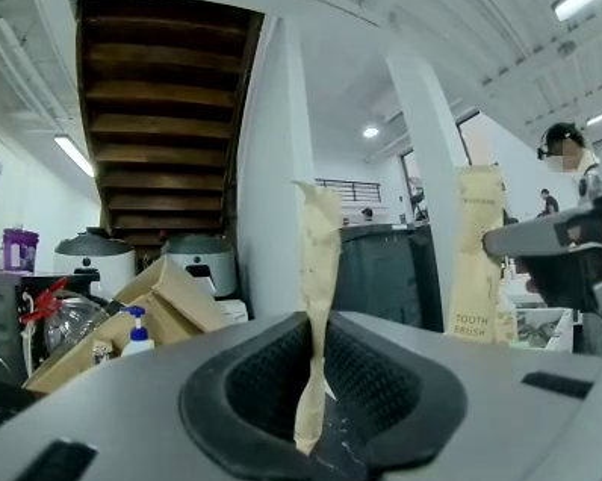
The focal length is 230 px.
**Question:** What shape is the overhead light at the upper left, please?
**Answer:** It is a long, straight strip.

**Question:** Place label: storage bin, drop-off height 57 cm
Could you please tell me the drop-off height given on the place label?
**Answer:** 57 cm

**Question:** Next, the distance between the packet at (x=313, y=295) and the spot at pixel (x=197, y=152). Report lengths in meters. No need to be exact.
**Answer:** 2.1m.

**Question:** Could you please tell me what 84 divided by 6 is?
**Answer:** 84 divided by 6 is 14.

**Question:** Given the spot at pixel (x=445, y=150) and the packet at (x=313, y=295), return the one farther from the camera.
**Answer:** The spot at pixel (x=445, y=150).

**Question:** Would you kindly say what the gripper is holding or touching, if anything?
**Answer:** It appears to be holding a crumpled, tan paper wrapper between its black textured jaws.

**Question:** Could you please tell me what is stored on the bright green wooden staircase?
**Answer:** The staircase is actually dark brown rather than bright green, and nothing can be seen stored on it.

